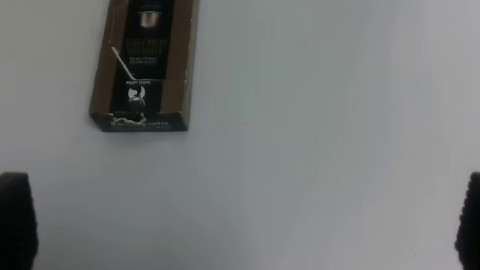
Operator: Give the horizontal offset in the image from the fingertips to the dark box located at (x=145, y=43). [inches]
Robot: My estimate is 2.8 inches left.
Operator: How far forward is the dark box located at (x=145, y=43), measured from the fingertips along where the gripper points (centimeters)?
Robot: It's 27.5 centimeters.
